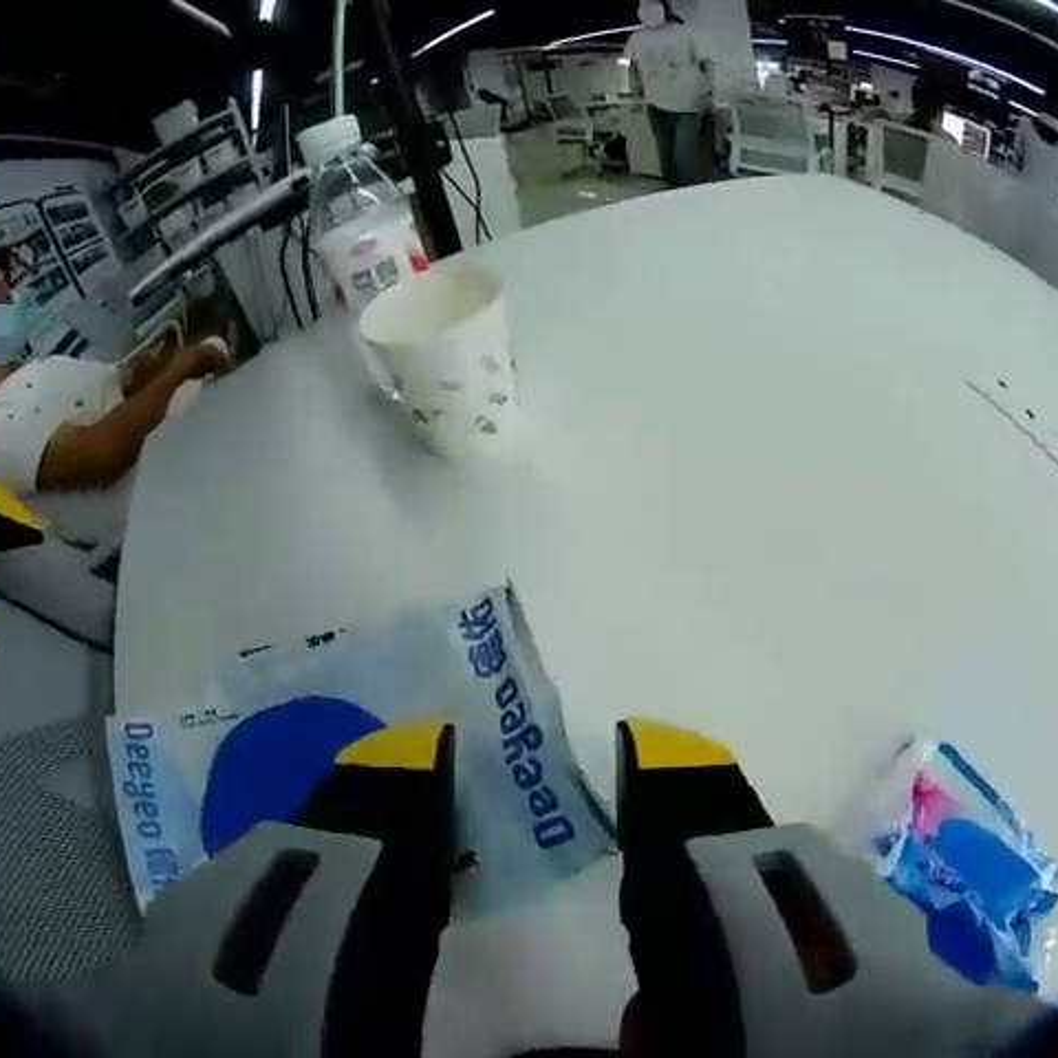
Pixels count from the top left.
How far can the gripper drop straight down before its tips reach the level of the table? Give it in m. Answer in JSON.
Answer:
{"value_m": 0.025}
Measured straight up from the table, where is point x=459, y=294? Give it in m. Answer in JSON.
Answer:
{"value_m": 0.070}
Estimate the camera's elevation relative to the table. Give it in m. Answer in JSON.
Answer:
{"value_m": 0.160}
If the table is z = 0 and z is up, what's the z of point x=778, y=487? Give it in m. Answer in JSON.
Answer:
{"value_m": 0.000}
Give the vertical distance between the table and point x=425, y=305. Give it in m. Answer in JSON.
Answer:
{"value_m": 0.067}
